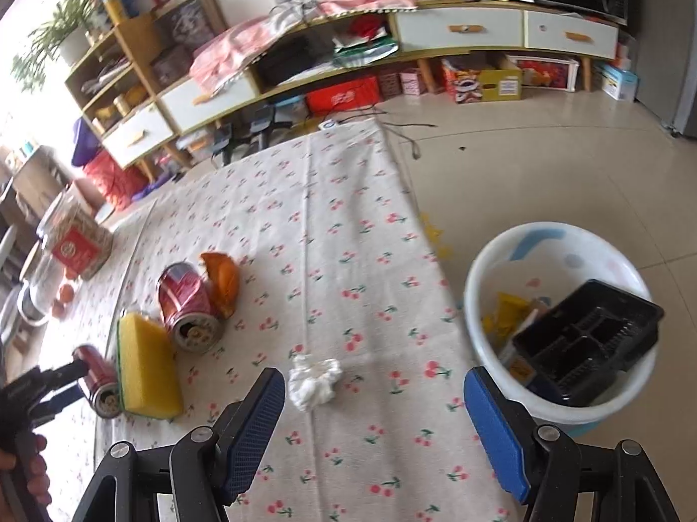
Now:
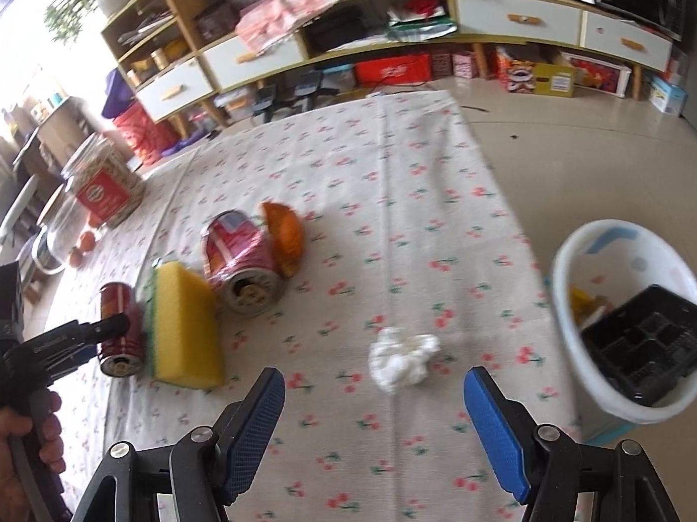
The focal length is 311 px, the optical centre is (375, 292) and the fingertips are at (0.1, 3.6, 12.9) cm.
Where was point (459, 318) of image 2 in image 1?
[367, 341]
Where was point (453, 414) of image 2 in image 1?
[364, 428]
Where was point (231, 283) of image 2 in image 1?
[177, 327]
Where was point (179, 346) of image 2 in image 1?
[140, 383]
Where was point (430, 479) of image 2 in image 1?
[348, 486]
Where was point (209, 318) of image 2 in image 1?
[166, 358]
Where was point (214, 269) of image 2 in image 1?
[167, 315]
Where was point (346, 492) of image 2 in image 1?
[281, 499]
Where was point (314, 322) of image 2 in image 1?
[248, 354]
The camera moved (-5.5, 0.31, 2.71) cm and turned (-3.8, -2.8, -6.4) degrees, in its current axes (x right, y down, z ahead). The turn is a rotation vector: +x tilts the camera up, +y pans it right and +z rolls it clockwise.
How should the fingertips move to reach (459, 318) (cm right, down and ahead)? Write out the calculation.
Match in image 1: (367, 341)
Lens distortion: small
With the camera's turn undone = (367, 341) rotated by (3.8, 2.8, 6.4) degrees = (378, 320)
Shift in x = 378 − 459 = -81 px
Pixels from centre = 378 − 375 = 3 px
Depth = (focal length × move right − pixels from centre × move ahead) / shift = (311 × (-5.5) − 3 × 2.71) / (-81) = (-1710.5 − 8.13) / (-81) = -1718.63 / (-81) = 21.2 cm
Right of the camera ≈ 5.9 cm
Down from the camera ≈ 1.9 cm
From the fingertips = (right, down, depth) − fingertips = (5.9, 1.9, 21.2) − (0.1, 3.6, 12.9) = (5.8, -1.7, 8.3) cm
Between the fingers? no
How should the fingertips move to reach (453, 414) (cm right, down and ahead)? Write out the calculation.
Match in image 1: (364, 428)
Lens distortion: too large to triangulate
Depth by eye ≈ 17.5 cm
Right of the camera ≈ 4.8 cm
Down from the camera ≈ 7.5 cm
From the fingertips = (right, down, depth) − fingertips = (4.8, 7.5, 17.5) − (0.1, 3.6, 12.9) = (4.7, 3.9, 4.6) cm
Between the fingers? no
